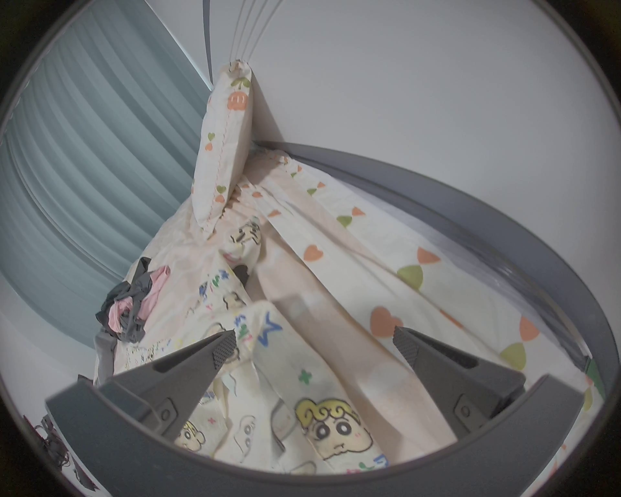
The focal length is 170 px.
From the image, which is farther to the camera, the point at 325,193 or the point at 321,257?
the point at 325,193

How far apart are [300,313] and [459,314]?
0.125 m

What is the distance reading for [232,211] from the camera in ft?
1.156

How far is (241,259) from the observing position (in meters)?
0.182

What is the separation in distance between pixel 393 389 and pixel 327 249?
5.32 inches

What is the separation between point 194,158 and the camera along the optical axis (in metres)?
1.014

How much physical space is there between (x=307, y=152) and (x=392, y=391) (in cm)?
39.9

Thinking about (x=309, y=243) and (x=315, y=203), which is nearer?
(x=309, y=243)

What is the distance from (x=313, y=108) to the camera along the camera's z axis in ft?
0.655

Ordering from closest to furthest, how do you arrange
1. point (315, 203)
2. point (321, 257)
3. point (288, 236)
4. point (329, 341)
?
point (329, 341) < point (321, 257) < point (288, 236) < point (315, 203)

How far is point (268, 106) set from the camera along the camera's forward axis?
30.8 centimetres

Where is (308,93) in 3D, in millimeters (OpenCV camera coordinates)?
(-3, -212, 179)

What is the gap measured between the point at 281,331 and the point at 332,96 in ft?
0.800

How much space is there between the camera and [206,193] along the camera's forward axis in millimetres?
354

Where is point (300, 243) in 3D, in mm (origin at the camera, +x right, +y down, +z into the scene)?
(-11, -5, 197)

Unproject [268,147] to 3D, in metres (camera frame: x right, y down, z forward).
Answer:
(-0.169, -0.409, 0.611)

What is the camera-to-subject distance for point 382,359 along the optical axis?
0.304ft

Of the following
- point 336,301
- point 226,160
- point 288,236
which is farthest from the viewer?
point 226,160

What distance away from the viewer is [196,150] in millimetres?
1000

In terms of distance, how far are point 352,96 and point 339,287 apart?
19.0cm

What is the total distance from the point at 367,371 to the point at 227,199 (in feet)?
1.410

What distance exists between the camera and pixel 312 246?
18.9 centimetres

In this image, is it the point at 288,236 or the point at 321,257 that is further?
the point at 288,236
